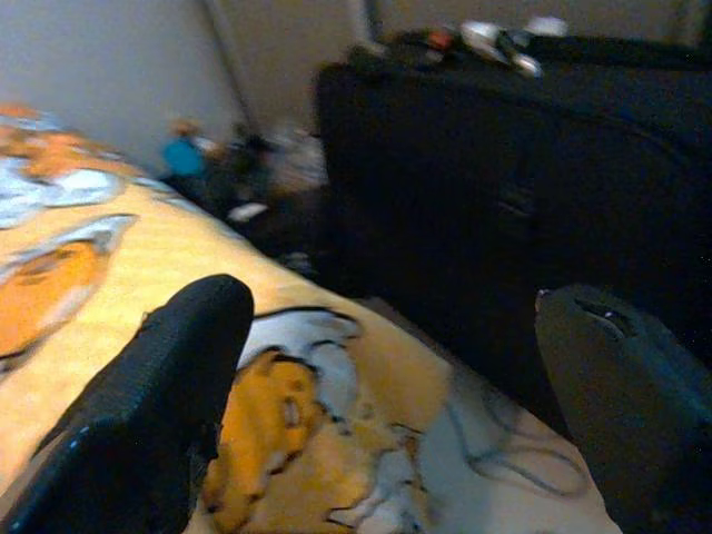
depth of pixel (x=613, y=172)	0.449 meters.
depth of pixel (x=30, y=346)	0.365 meters.
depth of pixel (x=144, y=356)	0.066 meters.
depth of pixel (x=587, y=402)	0.081 meters.
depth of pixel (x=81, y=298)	0.399 meters.
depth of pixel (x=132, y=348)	0.068 meters.
